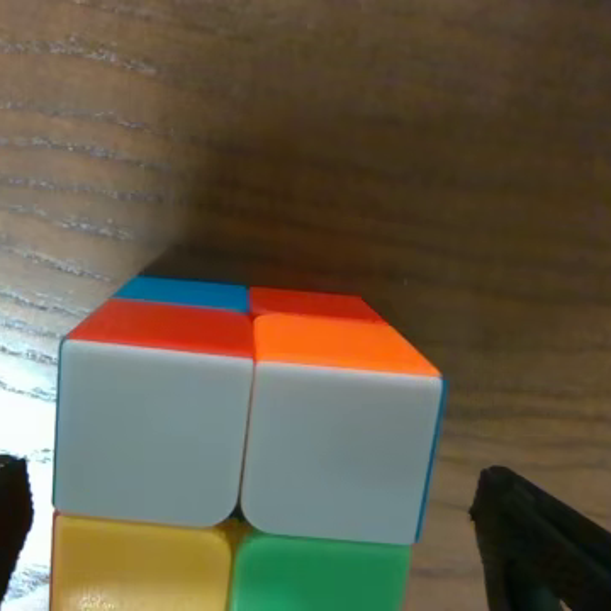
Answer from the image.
For the TCP to aim directly at the colour cube at column 250, row 397, the required in-plane correction is 0.001 m right and 0.031 m up.
From where the picture was taken, the colour cube at column 250, row 397 is about 0.071 m away.
